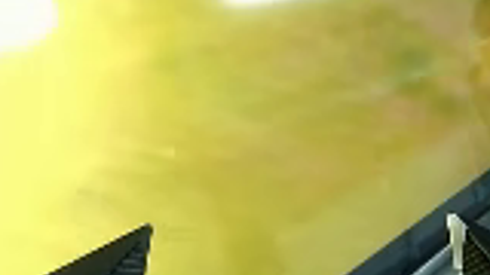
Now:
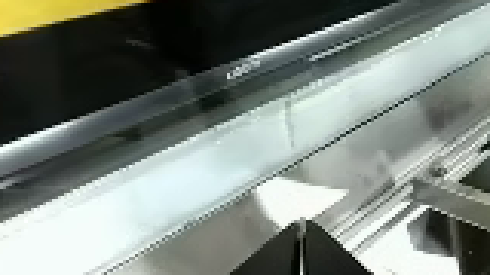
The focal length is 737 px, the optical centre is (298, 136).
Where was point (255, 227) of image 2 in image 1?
out of view
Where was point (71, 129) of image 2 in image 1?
out of view
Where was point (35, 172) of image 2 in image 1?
out of view
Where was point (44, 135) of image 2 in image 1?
out of view
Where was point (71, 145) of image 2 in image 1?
out of view
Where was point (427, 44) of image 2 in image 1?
out of view
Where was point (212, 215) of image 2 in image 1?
out of view
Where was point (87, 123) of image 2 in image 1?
out of view
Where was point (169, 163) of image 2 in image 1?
out of view
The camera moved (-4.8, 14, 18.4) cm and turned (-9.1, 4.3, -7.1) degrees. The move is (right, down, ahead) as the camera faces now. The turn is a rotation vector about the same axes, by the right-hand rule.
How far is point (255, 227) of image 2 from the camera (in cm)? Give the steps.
Same point in image 1: out of view, so can't triangulate
Estimated depth ≈ 40.2 cm
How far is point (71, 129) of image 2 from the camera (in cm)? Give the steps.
Same point in image 1: out of view, so can't triangulate
Estimated depth ≈ 32.6 cm
